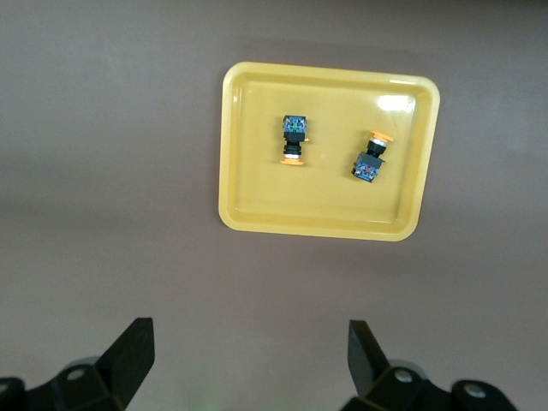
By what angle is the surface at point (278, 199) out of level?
0 deg
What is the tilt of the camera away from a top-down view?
13 deg
